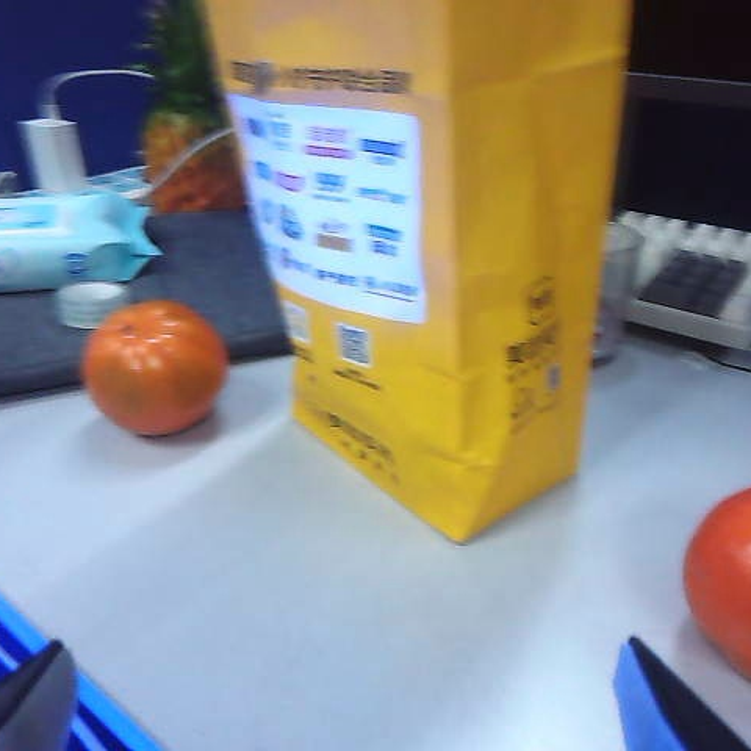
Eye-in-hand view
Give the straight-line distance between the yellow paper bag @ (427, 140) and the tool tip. 20.8 cm
